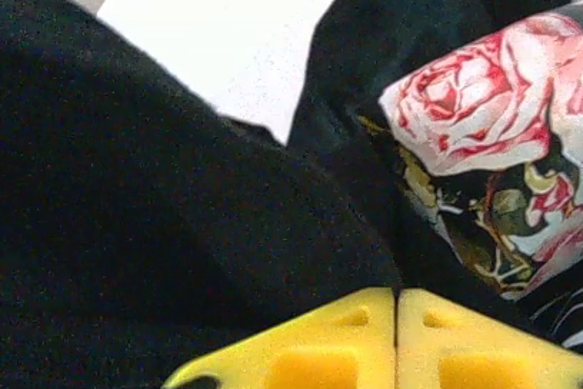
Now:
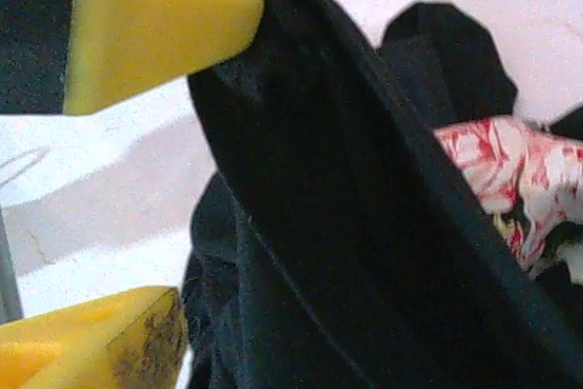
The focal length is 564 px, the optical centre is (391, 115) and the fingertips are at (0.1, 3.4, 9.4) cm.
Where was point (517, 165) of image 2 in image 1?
[544, 91]
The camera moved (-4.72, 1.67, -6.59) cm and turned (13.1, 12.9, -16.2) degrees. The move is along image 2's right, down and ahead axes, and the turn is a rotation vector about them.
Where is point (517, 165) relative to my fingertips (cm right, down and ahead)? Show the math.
Match in image 1: (544, 91)
Lens distortion: small
With the camera's turn undone = (544, 91) rotated by (-13.1, -12.9, 16.2) degrees = (399, 244)
Parallax in x = 399 − 517 = -118 px
Pixels from centre = 399 − 391 = 8 px
Depth = (focal length × move right − pixels from centre × move ahead) ÷ parallax = (564 × (-4.72) − 8 × (-6.59)) ÷ (-118) = (-2662.08 − (-52.72)) ÷ (-118) = -2609.36 ÷ (-118) = 22.1 cm
Right of the camera = (x − centre x) × depth ÷ focal length = (517 − 391) × 22.1 ÷ 564 = 4.9 cm
Down from the camera = (y − centre y) × depth ÷ focal length = (165 − 115) × 22.1 ÷ 564 = 2.0 cm
From the fingertips = (right, down, depth) − fingertips = (4.9, 2.0, 22.1) − (0.1, 3.4, 9.4) = (4.8, -1.4, 12.7) cm
Between the fingers? no
